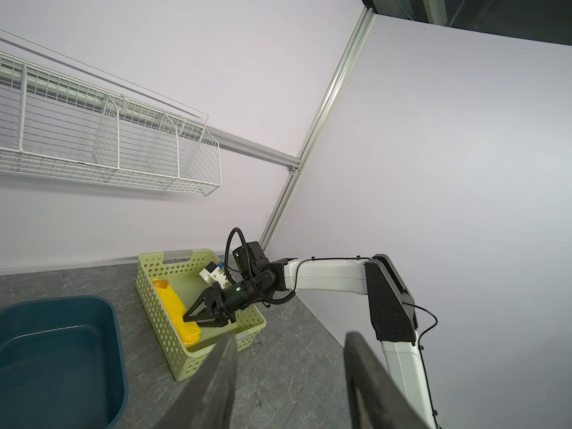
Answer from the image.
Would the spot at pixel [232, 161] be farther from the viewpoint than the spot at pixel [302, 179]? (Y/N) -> N
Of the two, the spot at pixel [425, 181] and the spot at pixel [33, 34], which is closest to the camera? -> the spot at pixel [33, 34]
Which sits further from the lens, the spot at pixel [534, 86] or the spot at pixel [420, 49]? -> the spot at pixel [420, 49]
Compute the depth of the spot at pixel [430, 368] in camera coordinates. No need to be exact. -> 682 mm
